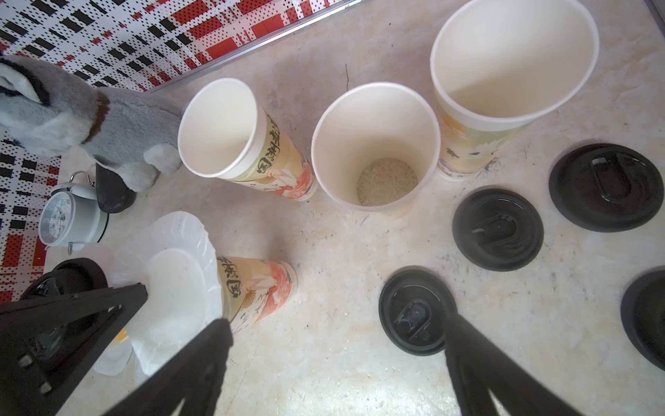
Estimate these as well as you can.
| range to the point at (502, 355) (centimeters) | 7.0 |
| the point at (104, 247) camera depth (centimeters) | 47.9 |
| the point at (130, 26) z distance from camera (centimeters) | 43.9 |
| depth reading for the point at (507, 186) (centimeters) | 28.3 |
| depth excess of the point at (141, 227) over the point at (404, 397) (centimeters) | 18.4 |
| the point at (292, 19) distance from viewpoint (centimeters) | 46.6 |
| the point at (141, 227) to the point at (104, 247) dist (centimeters) | 10.4 |
